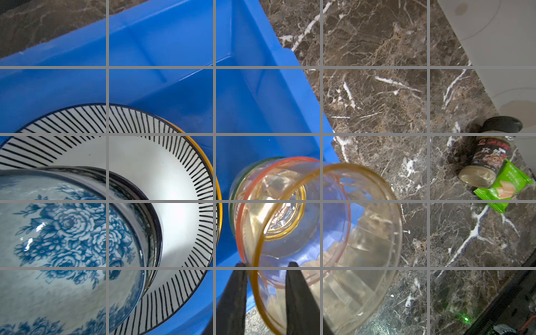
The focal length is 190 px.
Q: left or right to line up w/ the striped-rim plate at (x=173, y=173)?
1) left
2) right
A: 1)
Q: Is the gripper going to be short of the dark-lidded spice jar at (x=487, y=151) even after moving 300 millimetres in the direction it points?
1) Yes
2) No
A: 2)
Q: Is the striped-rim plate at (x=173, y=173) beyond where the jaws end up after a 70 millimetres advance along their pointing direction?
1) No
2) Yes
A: 2)
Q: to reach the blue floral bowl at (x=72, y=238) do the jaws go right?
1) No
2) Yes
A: 1)
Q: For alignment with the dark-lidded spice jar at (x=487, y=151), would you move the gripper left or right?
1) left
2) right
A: 2)
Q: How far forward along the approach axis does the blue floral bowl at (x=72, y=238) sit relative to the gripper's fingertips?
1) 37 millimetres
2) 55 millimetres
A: 2)
